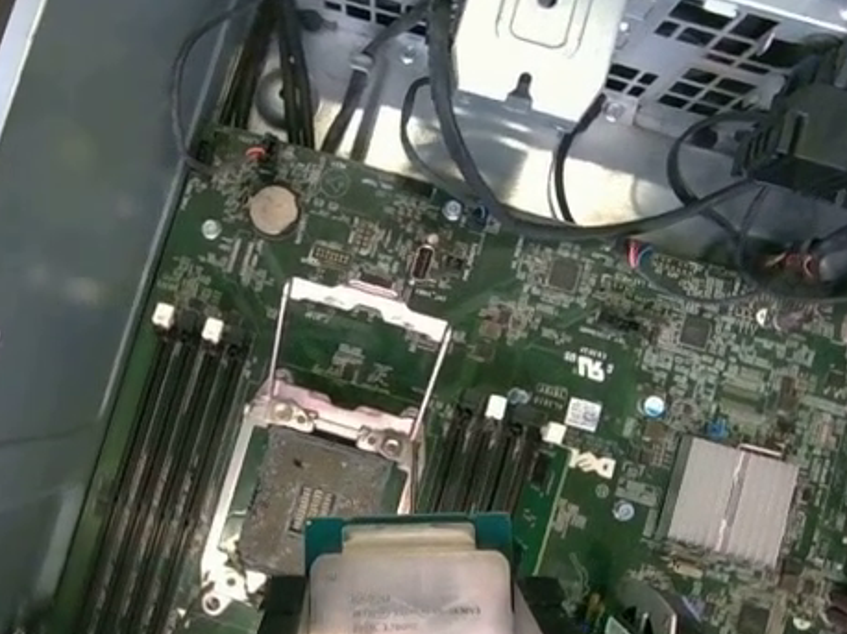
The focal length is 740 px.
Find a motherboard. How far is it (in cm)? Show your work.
Location: (352, 352)
Endpoints: (121, 387), (843, 595)
Size in the image = √((843 − 121)² + (595 − 387)²) = 751 px
True size ≈ 30.5 cm
Depth = focal length × true size ÷ size in the image = 740 × 30.5 ÷ 751 = 30.1 cm
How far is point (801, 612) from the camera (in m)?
0.29
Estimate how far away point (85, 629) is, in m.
0.29
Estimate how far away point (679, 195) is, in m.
0.29
